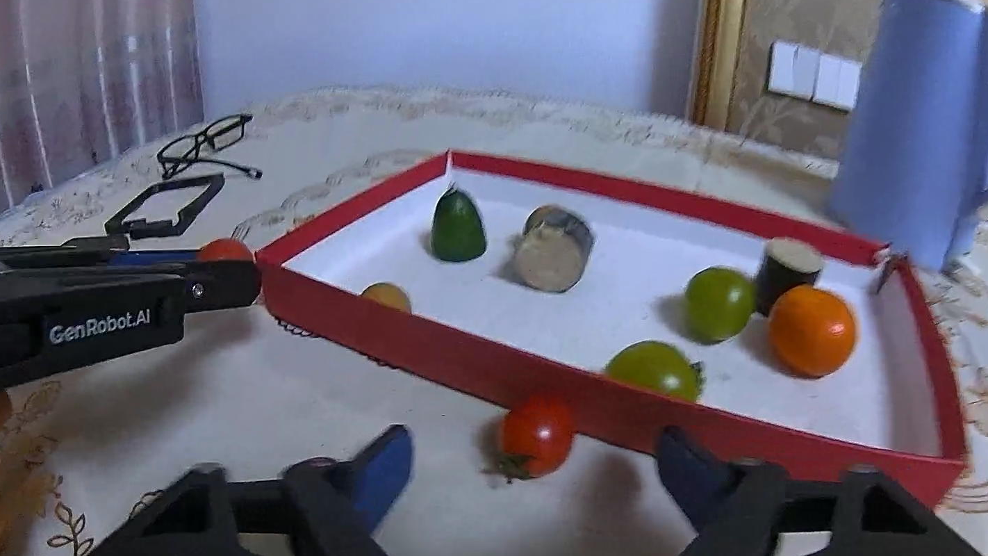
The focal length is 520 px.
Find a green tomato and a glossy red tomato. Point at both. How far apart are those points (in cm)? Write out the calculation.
Green tomato: at (654, 366), depth ≈ 17.6 cm
Glossy red tomato: at (538, 429), depth ≈ 16.2 cm
Gap across the image ≈ 4.4 cm
Depth gap = 17.6 − 16.2 = 1.4 cm
Total distance = √(gap across the image² + depth gap²) = √(4.4² + 1.4²) = 4.6 cm
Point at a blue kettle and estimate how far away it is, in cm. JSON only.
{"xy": [916, 184], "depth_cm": 31.8}
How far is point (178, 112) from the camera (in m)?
1.081
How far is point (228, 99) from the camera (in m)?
1.098
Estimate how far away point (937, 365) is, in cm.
18.5
